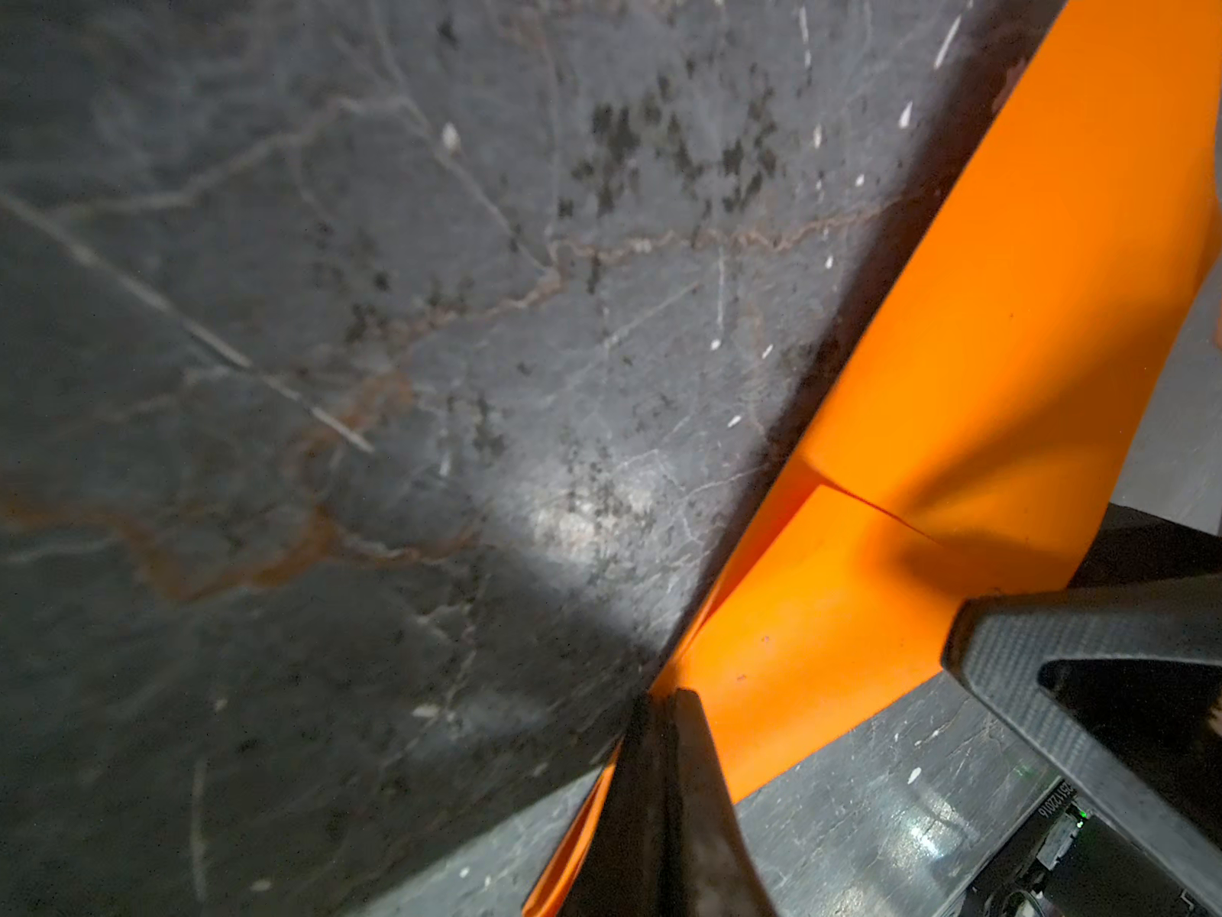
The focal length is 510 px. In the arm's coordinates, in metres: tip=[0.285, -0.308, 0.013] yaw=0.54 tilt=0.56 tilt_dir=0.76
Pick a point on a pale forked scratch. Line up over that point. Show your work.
Pale forked scratch: at (197, 781)
Where the gripper would land: (652, 716)
Offset right in the picture ~ -0.060 m
Offset up in the picture ~ 0.026 m (measured parallel to the ground, though from here the point appears below the landing spot)
Picture right, in the arm's axes = (cos(yaw), sin(yaw)) = (cos(0.54), sin(0.54)) = (0.858, 0.514)
Picture up, in the arm's axes = (-sin(yaw), cos(yaw)) = (-0.514, 0.858)
Move = offset right * picture right + offset up * picture up = -0.060 * (0.858, 0.514) + 0.026 * (-0.514, 0.858) = (-0.065, -0.009) m
New position = tip + move = (0.285, -0.308) + (-0.065, -0.009) = (0.220, -0.317) m
Length of the move = sqrt((-0.065)**2 + (-0.009)**2) = 0.066 m
Lined up to begin with (within 0.02 m)? 0.066 >= 0.02, so no
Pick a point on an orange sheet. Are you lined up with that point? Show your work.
Orange sheet: at (930, 425)
Where the gripper would land: (652, 716)
Offset right in the picture ~ 0.059 m
Offset up in the picture ~ 0.048 m
Picture right, in the arm's axes = (cos(yaw), sin(yaw)) = (cos(0.54), sin(0.54)) = (0.858, 0.514)
Picture up, in the arm's axes = (-sin(yaw), cos(yaw)) = (-0.514, 0.858)
Move = offset right * picture right + offset up * picture up = 0.059 * (0.858, 0.514) + 0.048 * (-0.514, 0.858) = (0.026, 0.072) m
New position = tip + move = (0.285, -0.308) + (0.026, 0.072) = (0.311, -0.236) m
Length of the move = sqrt(0.026**2 + 0.072**2) = 0.077 m
Lined up (within 0.02 m)? 0.077 >= 0.02, so no
